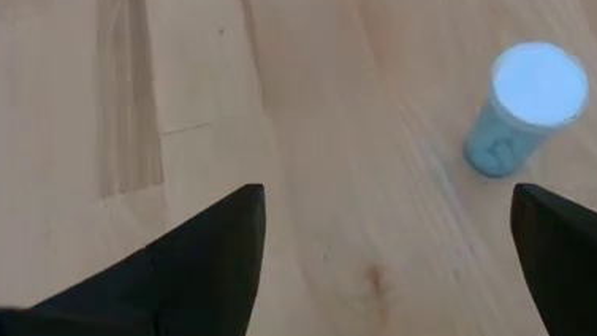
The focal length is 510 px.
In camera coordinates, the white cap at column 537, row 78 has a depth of 0.144 m.
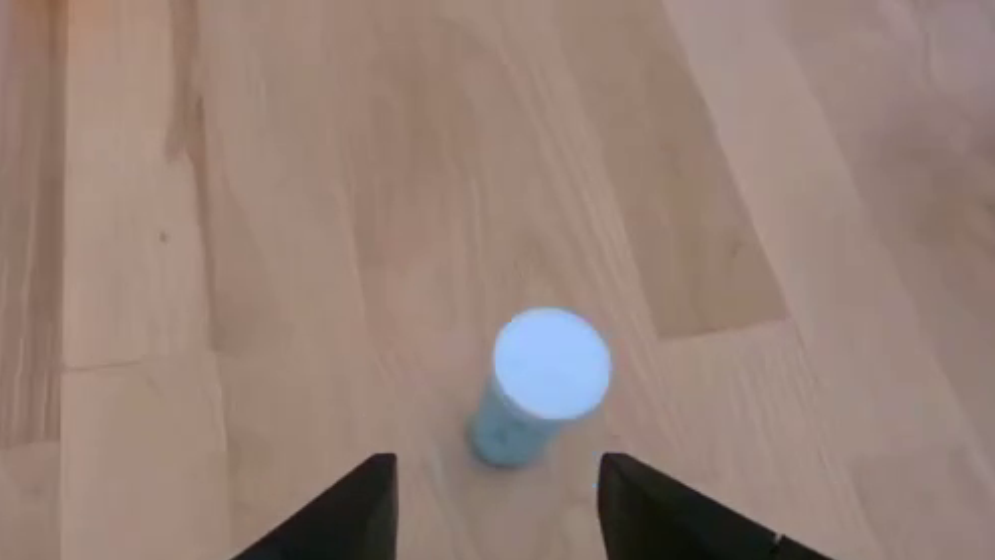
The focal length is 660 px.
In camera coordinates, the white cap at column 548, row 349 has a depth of 0.143 m.
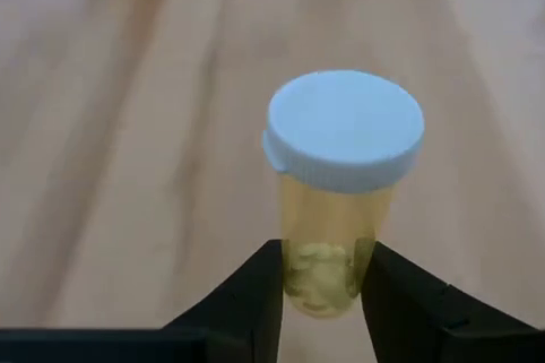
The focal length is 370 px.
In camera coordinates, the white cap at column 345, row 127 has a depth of 0.059 m.
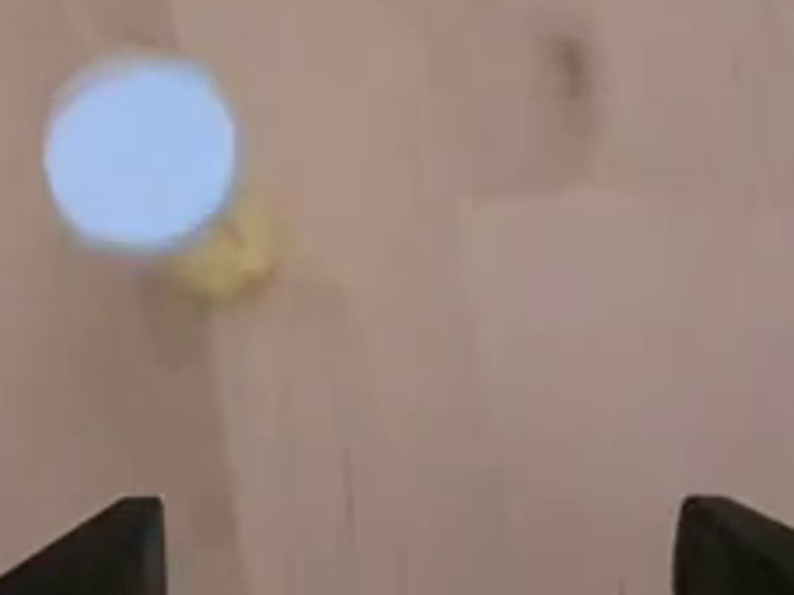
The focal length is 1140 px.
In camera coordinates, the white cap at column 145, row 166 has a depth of 0.150 m.
